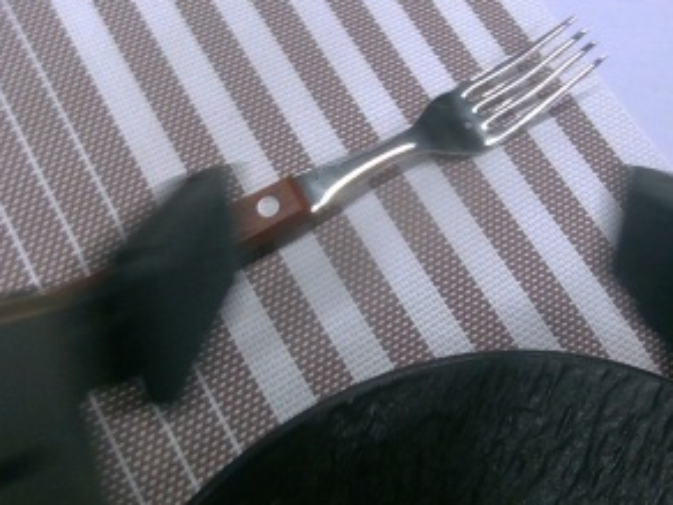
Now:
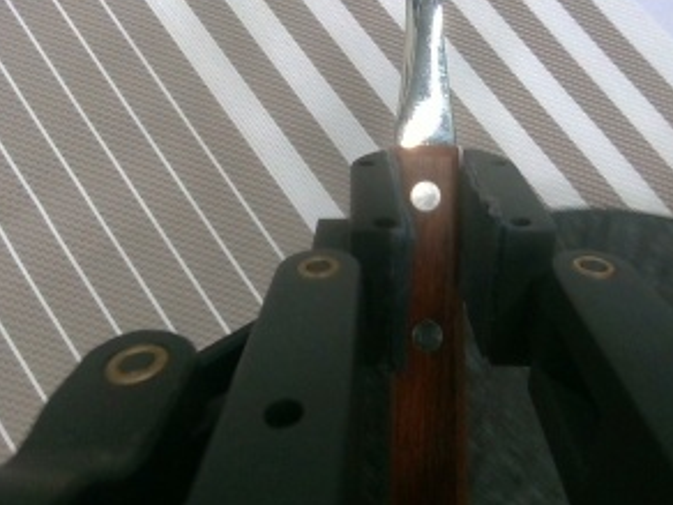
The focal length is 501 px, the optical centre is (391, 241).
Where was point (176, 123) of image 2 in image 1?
[97, 204]
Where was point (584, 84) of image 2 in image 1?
[559, 191]
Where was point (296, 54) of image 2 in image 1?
[243, 134]
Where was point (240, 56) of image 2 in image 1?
[181, 132]
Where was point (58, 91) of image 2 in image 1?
out of view
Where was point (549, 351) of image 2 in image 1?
on the gripper
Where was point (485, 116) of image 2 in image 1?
[446, 220]
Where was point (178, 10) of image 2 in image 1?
[118, 75]
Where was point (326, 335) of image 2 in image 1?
on the gripper
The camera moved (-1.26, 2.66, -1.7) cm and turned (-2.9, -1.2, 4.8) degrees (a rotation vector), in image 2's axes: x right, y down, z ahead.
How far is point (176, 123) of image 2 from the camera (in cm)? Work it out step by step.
Same point in image 1: (97, 204)
Lens distortion: small
Corrected for the turn = (97, 204) rotated by (2.9, 1.2, -4.8) degrees = (107, 203)
Parallax in y = 203 - 123 = 80 px
Pixels from centre = 203 - 241 = -38 px
Depth = (focal length · move down - pixels from centre · move ahead) / parallax = (501 · 2.66 - (-38) · (-1.7)) / 80 = (1332.66 - 64.6) / 80 = 1268.06 / 80 = 15.9 cm
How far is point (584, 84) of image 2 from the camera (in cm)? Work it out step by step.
Same point in image 1: (559, 191)
Lens distortion: small
Corrected for the turn = (559, 191) rotated by (2.9, 1.2, -4.8) degrees = (566, 150)
Parallax in y = 150 - 84 = 66 px
Pixels from centre = 150 - 241 = -91 px
Depth = (focal length · move down - pixels from centre · move ahead) / parallax = (501 · 2.66 - (-91) · (-1.7)) / 66 = (1332.66 - 154.7) / 66 = 1177.96 / 66 = 17.8 cm
